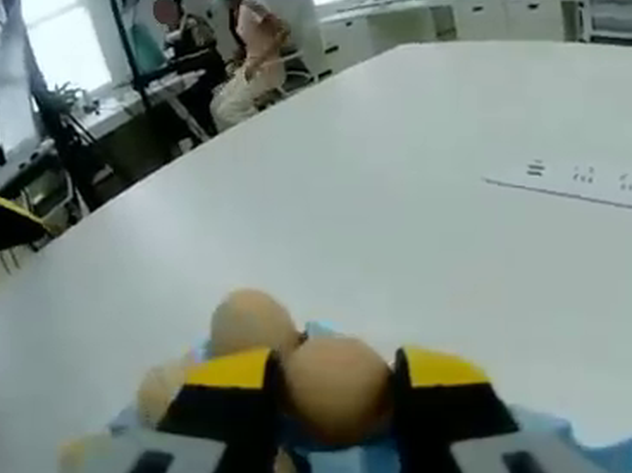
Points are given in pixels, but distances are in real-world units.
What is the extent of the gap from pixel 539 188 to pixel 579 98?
219mm

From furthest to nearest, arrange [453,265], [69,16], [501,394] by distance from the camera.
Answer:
1. [69,16]
2. [453,265]
3. [501,394]

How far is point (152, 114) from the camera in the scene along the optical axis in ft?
5.64

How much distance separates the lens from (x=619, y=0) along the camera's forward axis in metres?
1.14

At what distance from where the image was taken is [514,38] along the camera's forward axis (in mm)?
1783

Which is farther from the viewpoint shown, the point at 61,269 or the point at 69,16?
the point at 69,16

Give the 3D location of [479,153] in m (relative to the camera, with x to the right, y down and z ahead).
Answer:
(0.149, -0.072, 0.299)

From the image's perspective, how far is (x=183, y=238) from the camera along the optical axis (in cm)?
32.4

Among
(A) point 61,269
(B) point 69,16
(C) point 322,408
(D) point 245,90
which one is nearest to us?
(C) point 322,408

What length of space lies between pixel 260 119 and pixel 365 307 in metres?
0.46

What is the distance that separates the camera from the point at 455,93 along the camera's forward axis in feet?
1.44

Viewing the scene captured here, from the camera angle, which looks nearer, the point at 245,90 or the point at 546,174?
the point at 546,174

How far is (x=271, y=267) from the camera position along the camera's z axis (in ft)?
0.84

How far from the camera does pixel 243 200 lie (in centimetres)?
35.2

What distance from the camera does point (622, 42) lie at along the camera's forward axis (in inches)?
49.87

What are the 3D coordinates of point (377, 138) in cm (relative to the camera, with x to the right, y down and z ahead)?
(6.9, -10.8, 38.6)

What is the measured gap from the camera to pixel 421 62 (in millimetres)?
628

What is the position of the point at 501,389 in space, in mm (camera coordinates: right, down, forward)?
(80, 71, 135)

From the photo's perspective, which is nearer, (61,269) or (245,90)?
(61,269)

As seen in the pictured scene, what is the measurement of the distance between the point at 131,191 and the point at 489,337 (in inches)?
19.09

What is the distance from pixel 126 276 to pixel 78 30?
14.099 ft

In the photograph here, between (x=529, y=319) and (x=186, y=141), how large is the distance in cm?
210.7

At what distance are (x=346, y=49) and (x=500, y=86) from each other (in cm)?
279.6
